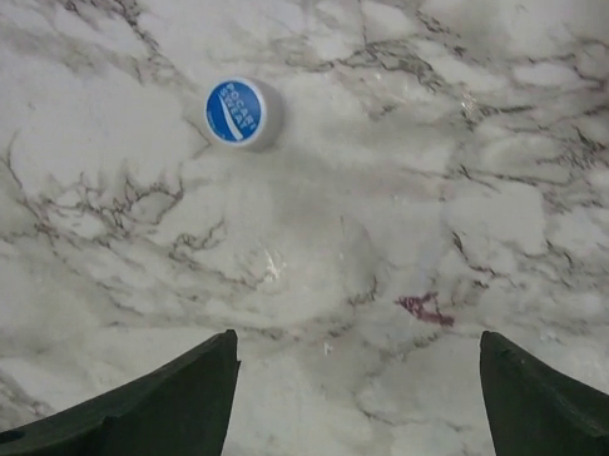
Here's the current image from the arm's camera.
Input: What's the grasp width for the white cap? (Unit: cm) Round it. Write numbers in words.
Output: three centimetres
